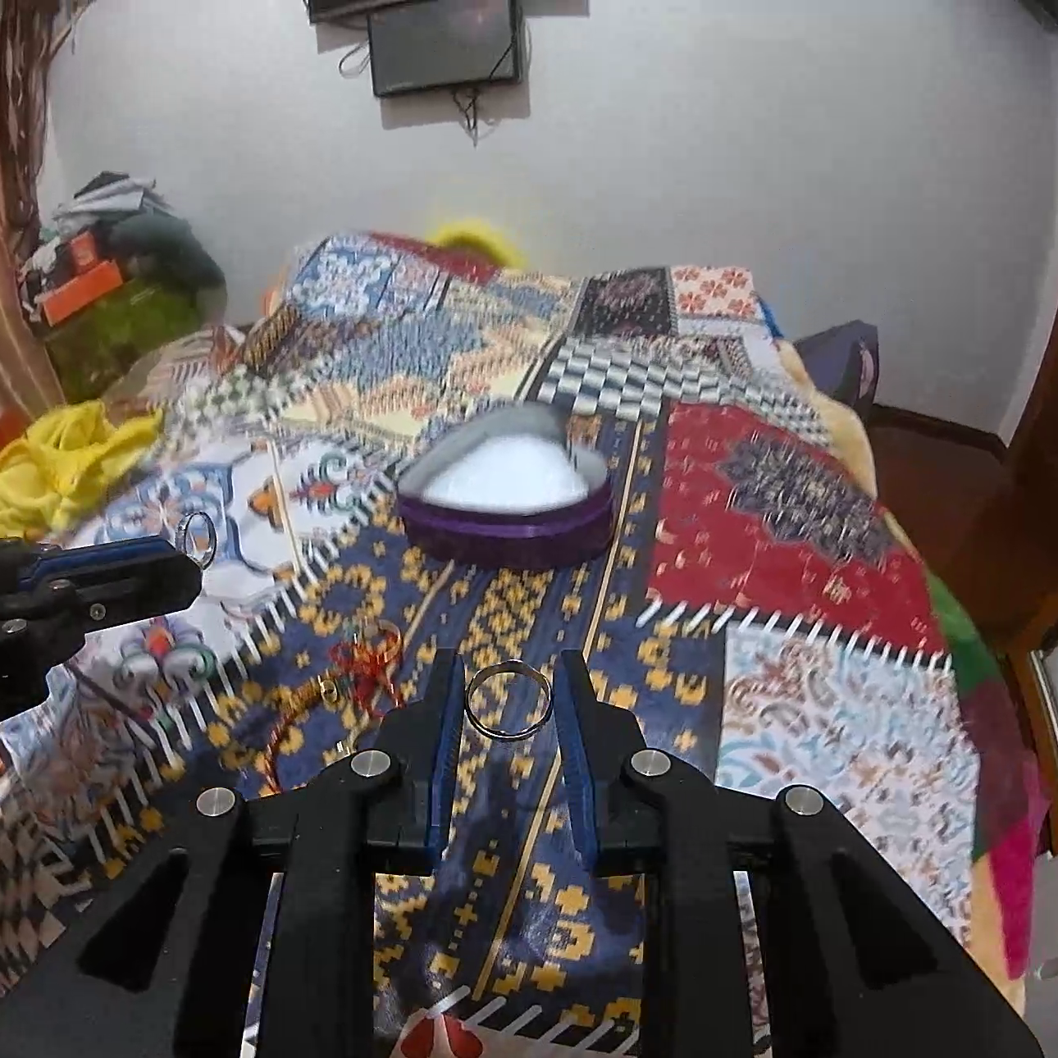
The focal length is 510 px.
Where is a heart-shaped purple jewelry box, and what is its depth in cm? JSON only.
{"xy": [568, 535], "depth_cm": 21.7}
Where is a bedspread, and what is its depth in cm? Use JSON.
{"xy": [773, 631], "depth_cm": 18.0}
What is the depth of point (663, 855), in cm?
6.1
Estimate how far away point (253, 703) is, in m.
0.184
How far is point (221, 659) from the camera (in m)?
0.187
